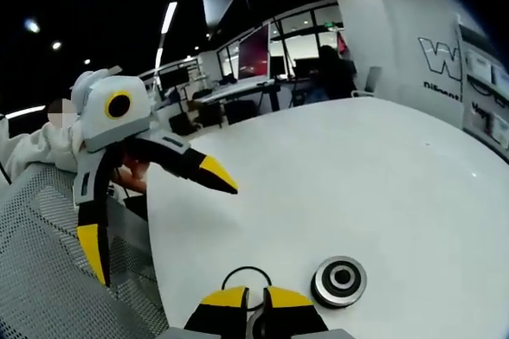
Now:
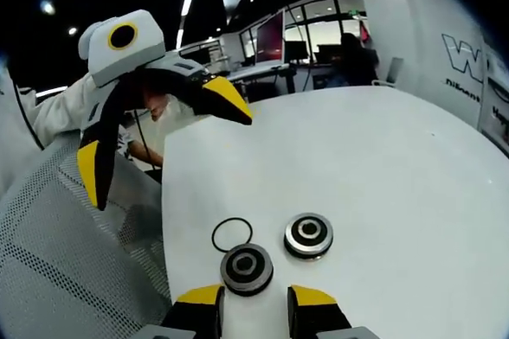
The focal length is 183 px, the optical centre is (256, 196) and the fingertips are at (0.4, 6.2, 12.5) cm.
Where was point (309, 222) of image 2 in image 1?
[341, 269]
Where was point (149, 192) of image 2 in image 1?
[131, 226]
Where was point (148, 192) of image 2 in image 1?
[130, 226]
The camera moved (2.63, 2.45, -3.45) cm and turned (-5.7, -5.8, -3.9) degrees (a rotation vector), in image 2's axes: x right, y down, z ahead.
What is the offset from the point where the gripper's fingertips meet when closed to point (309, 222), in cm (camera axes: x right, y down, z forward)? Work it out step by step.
In image 1: (341, 269)
Lens distortion: too large to triangulate
Depth ≈ 15.5 cm
Right of the camera = (x - centre x) × depth / focal length = (309 - 256) × 15.5 / 183 = 4.5 cm
Down from the camera = (y - centre y) × depth / focal length = (222 - 196) × 15.5 / 183 = 2.2 cm
Offset = (right, down, depth) - fingertips = (4.5, 2.2, 15.5) - (0.4, 6.2, 12.5) = (4.1, -4.0, 3.0) cm
Would the fingertips close on that exact spot? no
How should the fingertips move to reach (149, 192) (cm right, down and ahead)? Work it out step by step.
In image 1: (131, 226)
Lens distortion: too large to triangulate
Depth ≈ 25.9 cm
Right of the camera ≈ -17.2 cm
Down from the camera ≈ -0.6 cm
Offset = (right, down, depth) - fingertips = (-17.2, -0.6, 25.9) - (0.4, 6.2, 12.5) = (-17.6, -6.8, 13.4) cm
Would the fingertips close on that exact spot? no
